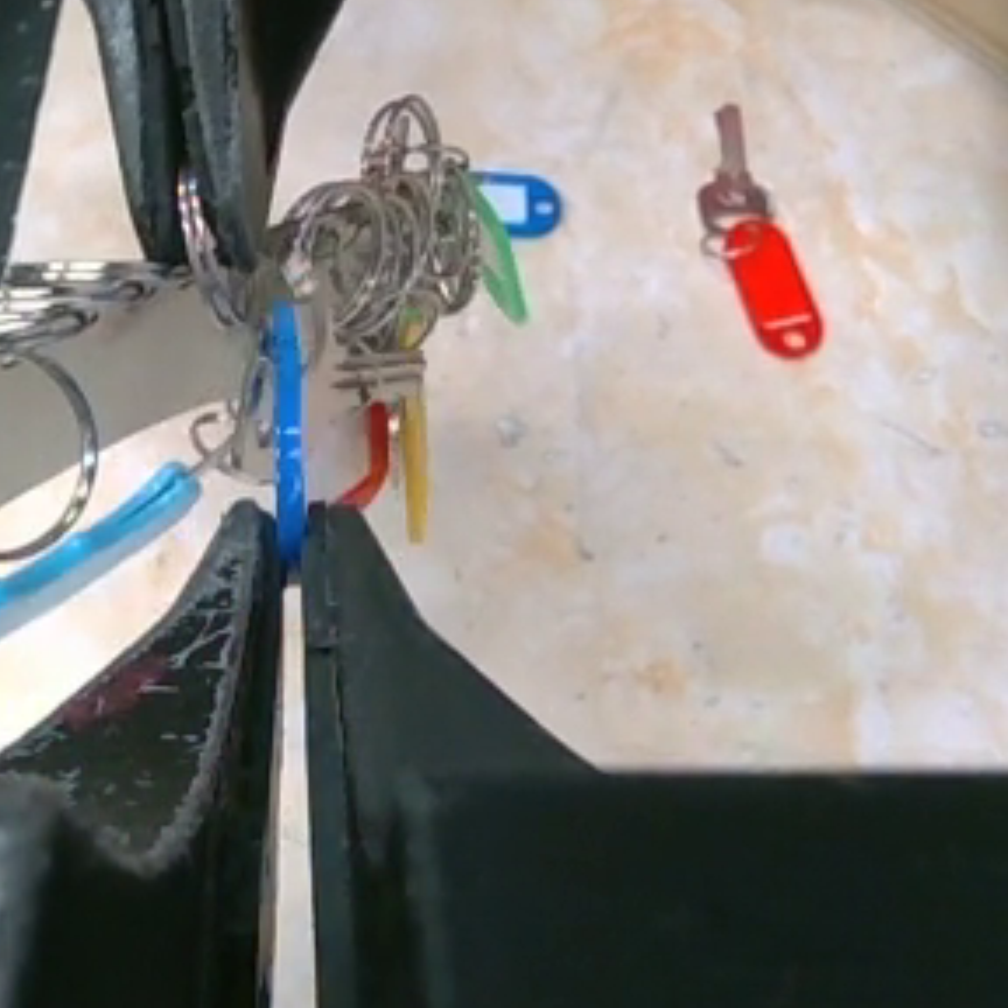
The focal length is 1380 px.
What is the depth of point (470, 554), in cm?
39.8
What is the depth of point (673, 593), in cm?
39.2
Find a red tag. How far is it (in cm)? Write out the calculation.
Position in the image: (775, 292)
Endpoints: (743, 222), (804, 356)
Apparent span = √((804 − 743)² + (356 − 222)²) = 147 px
Actual span ≈ 4.8 cm
Depth = focal length × actual span / apparent span = 1380 × 4.8 / 147 = 45.1 cm
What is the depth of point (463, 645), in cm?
38.7
